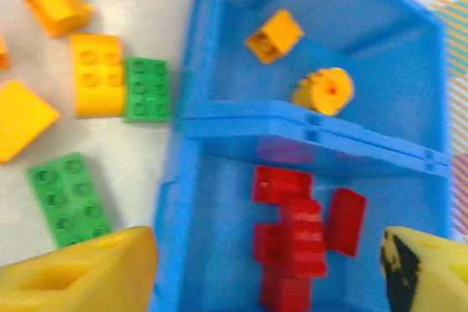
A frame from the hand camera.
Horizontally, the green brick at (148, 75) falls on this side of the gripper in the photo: left
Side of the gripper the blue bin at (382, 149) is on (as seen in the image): right
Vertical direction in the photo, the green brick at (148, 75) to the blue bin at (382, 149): down.
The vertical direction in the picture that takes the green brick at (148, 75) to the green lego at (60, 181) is down.
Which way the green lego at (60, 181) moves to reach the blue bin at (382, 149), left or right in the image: right.
